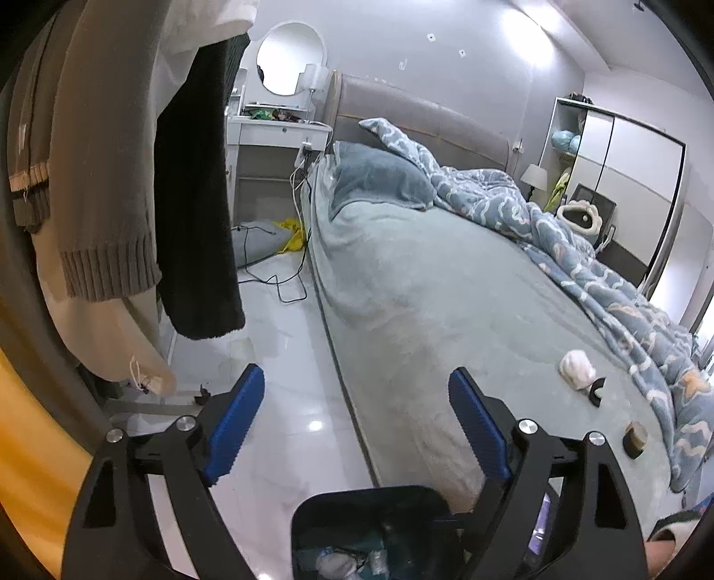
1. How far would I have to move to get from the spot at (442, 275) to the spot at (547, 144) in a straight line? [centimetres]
264.1
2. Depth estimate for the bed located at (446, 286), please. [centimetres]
49.5
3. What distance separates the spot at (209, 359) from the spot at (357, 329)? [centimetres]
47.4
